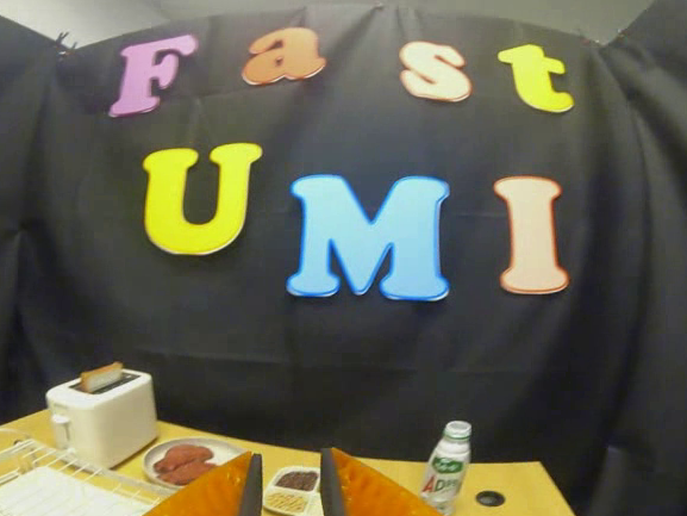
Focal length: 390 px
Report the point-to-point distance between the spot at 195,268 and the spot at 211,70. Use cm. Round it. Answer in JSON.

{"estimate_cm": 59}

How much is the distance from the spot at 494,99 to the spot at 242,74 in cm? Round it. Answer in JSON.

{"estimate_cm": 61}

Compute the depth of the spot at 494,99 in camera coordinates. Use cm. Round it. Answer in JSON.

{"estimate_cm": 82}

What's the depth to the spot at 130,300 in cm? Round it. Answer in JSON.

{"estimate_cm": 81}

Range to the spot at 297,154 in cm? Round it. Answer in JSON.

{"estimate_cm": 83}

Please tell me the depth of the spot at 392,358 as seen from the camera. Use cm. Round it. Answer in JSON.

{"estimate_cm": 79}

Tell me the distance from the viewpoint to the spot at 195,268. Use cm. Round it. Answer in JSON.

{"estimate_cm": 81}

